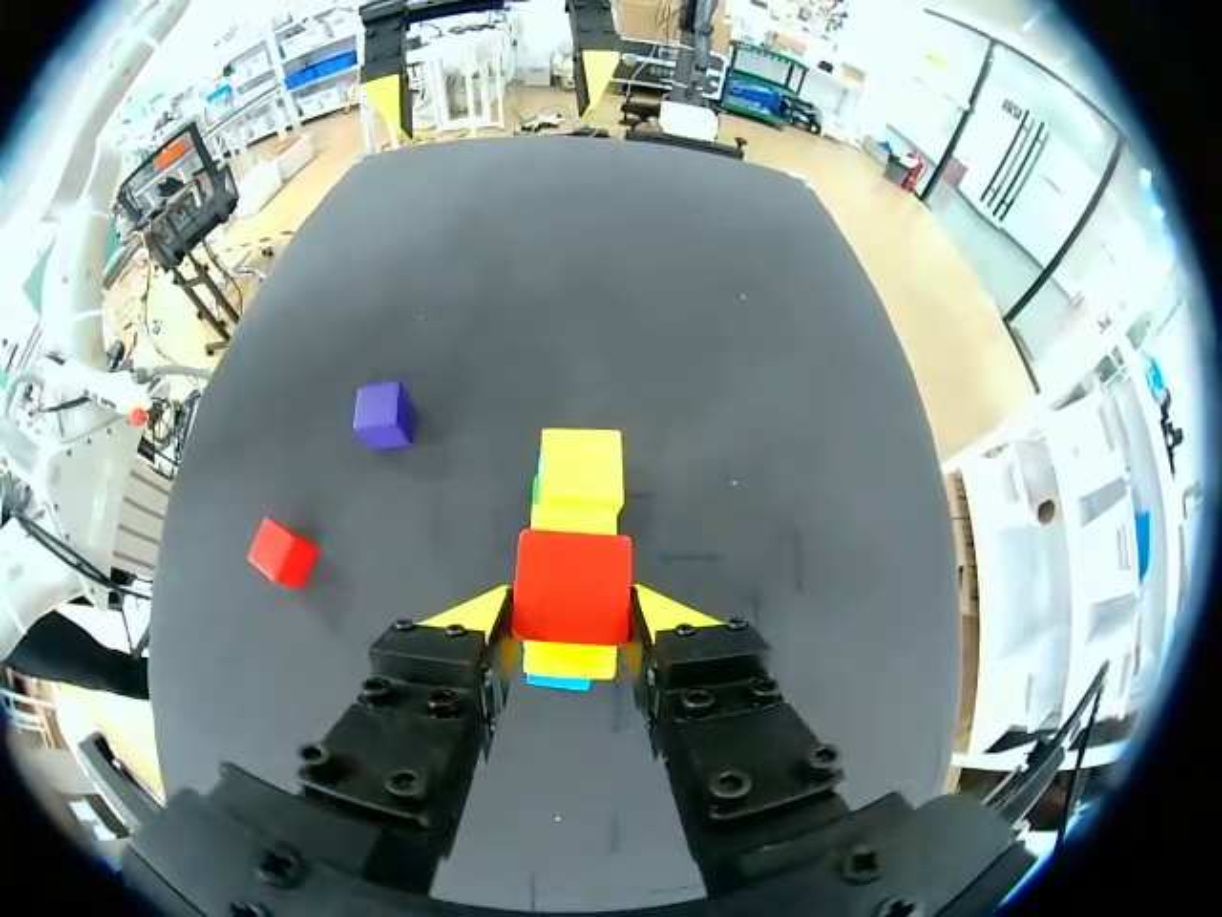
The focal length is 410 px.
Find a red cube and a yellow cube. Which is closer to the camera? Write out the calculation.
Red cube: pixel (575, 574), depth ≈ 9.6 cm
Yellow cube: pixel (579, 459), depth ≈ 14.8 cm
Compare the depths: 9.6 < 14.8
Closer to the camera: red cube
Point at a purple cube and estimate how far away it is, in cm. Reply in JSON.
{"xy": [384, 419], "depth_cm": 21.7}
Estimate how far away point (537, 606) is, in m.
0.092
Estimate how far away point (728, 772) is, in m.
0.044
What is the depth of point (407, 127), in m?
0.142
